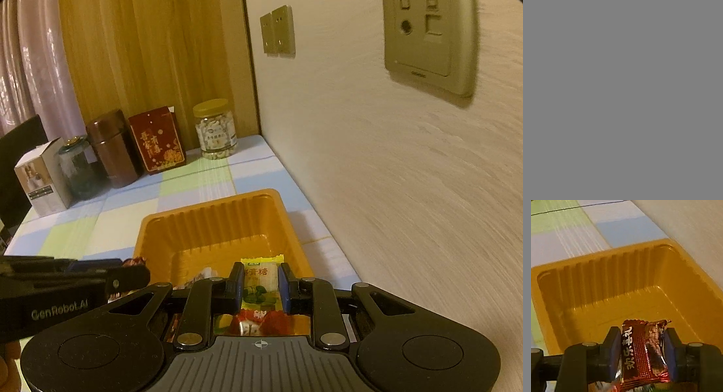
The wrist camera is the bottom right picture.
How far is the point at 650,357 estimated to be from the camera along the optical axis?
148 mm

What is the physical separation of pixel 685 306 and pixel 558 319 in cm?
17.1

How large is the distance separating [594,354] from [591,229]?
1.314 ft

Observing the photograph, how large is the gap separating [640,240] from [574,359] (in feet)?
1.317

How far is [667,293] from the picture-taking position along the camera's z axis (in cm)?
38.2

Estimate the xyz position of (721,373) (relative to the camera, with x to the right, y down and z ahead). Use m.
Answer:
(0.031, 0.026, 0.080)

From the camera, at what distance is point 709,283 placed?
317 mm

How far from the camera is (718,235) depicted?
1.254 ft

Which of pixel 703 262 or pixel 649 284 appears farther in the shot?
pixel 703 262

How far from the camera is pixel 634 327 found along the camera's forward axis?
0.161 meters

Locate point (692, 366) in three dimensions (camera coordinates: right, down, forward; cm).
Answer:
(2.6, 2.9, 10.1)

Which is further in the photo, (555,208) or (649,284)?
(555,208)

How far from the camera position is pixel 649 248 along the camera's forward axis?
354 mm

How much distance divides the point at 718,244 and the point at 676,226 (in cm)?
10.4

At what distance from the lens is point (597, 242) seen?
45.1 centimetres

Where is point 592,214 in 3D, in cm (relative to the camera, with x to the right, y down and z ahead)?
(-7.2, -16.6, 51.2)

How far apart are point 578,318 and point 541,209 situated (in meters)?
0.286

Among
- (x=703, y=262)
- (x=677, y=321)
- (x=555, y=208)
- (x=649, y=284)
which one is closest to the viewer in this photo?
(x=677, y=321)

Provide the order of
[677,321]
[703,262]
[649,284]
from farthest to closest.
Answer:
[703,262] > [649,284] > [677,321]

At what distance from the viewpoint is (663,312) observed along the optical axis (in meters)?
0.362

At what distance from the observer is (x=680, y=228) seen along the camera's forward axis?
0.457 metres

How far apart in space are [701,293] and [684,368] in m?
0.238

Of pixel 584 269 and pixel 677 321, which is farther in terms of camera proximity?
pixel 677 321
